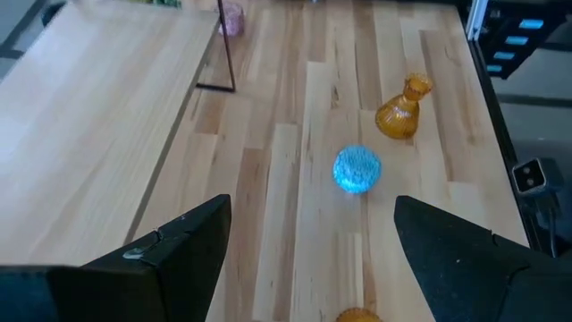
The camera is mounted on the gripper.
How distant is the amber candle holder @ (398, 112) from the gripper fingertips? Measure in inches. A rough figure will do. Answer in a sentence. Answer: The distance from the fingertips to the amber candle holder @ (398, 112) is 15 inches.
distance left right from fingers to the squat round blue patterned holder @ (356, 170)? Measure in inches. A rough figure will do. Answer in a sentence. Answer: Compared with the fingertips, the squat round blue patterned holder @ (356, 170) sits off to the side by 3 inches to the right.
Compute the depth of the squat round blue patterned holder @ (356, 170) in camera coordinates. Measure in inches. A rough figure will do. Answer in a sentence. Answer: From the viewpoint of this photo, the squat round blue patterned holder @ (356, 170) is 15 inches away.
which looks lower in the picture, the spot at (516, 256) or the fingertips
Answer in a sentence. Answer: The spot at (516, 256) is lower in the picture.
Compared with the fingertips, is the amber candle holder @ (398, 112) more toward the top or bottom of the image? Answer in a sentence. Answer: The amber candle holder @ (398, 112) is nearer the top of the image than the fingertips.
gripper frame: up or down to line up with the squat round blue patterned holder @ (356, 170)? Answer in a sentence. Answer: For pointing at the squat round blue patterned holder @ (356, 170), the required vertical shift in the gripper's frame is down.
